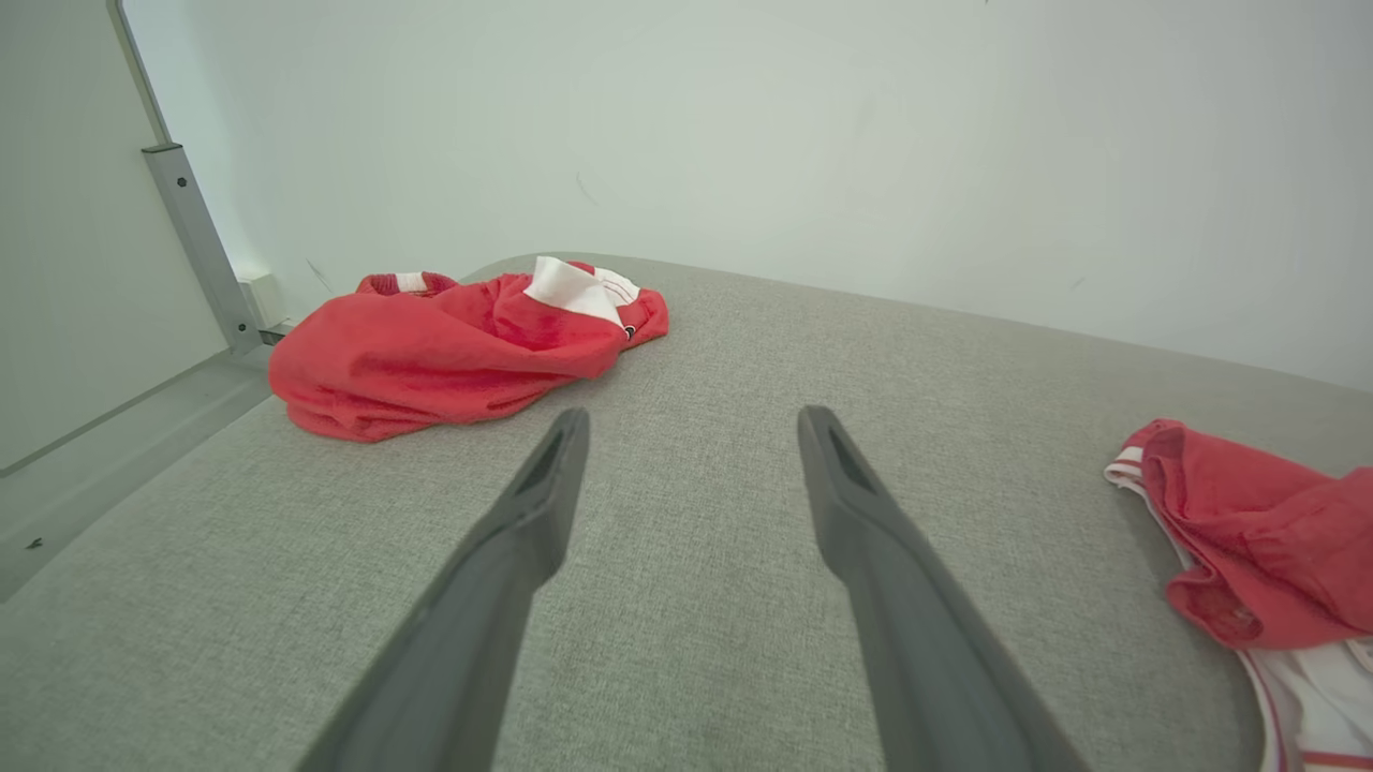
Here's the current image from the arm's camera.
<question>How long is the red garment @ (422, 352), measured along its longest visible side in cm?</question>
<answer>approximately 22.9cm</answer>
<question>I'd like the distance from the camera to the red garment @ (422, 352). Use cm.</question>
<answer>approximately 24.3cm</answer>
